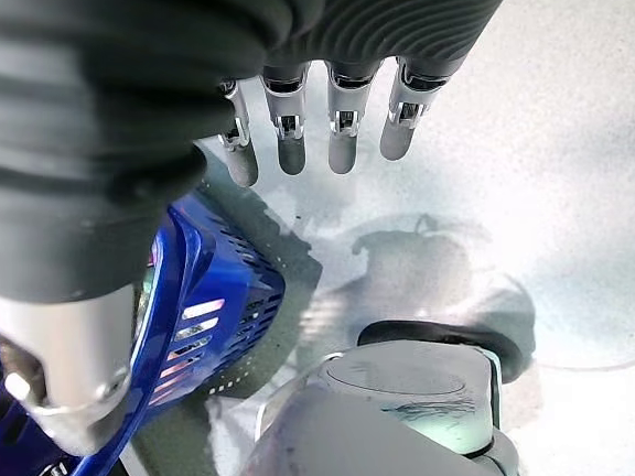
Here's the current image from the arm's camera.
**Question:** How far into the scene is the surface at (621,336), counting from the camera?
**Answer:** Looks like 0.453 m.

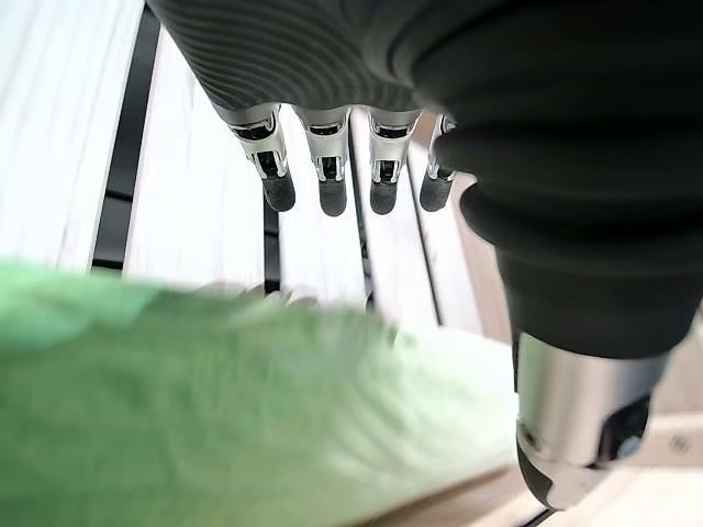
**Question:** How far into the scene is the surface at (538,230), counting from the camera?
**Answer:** Looks like 0.061 m.

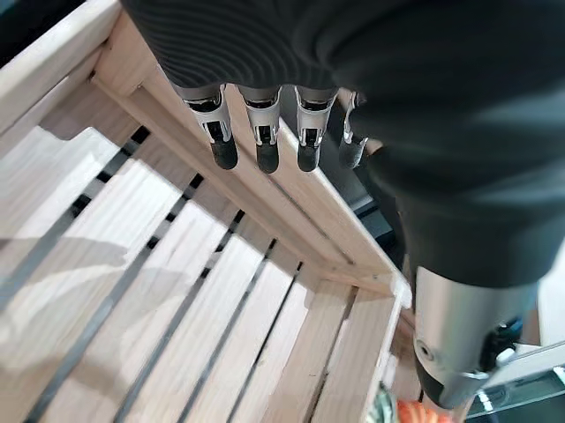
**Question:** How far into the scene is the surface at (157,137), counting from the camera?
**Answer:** Looks like 0.319 m.

